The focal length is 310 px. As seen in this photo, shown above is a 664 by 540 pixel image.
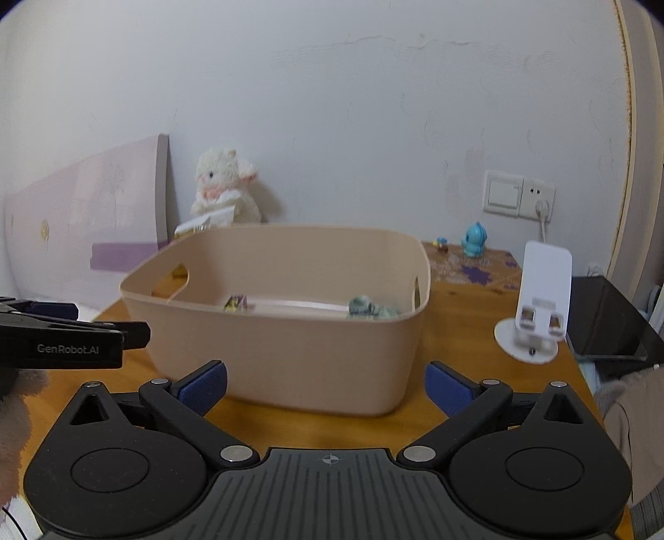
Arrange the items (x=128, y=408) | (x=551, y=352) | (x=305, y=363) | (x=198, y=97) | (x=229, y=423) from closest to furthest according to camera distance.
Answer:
(x=128, y=408) → (x=305, y=363) → (x=229, y=423) → (x=551, y=352) → (x=198, y=97)

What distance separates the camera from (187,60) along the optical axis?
0.546 meters

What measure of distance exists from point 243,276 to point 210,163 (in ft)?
1.039

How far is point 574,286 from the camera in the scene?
0.517 meters

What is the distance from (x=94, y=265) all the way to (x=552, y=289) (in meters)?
1.139

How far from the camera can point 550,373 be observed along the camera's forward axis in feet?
0.917

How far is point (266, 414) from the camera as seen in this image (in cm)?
26.4

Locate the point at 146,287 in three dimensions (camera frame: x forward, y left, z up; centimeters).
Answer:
(29.5, 19.8, 0.5)

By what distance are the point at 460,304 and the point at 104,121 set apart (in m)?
1.066

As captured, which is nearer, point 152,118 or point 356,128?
point 356,128

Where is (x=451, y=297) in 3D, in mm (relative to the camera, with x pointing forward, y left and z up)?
(438, -182, -8)

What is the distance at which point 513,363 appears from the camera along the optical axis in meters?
0.303

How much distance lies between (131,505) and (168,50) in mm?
911

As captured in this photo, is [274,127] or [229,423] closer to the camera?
[229,423]

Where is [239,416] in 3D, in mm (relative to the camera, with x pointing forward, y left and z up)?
(261, 82, -115)

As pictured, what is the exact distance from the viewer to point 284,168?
25.26 inches

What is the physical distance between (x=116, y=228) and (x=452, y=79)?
914mm

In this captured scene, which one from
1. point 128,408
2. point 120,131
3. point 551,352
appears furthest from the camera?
point 120,131

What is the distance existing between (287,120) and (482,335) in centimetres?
55.5

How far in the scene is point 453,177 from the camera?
0.564 meters

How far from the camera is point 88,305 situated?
87.9 cm

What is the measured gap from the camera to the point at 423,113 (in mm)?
518

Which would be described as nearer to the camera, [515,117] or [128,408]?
[128,408]
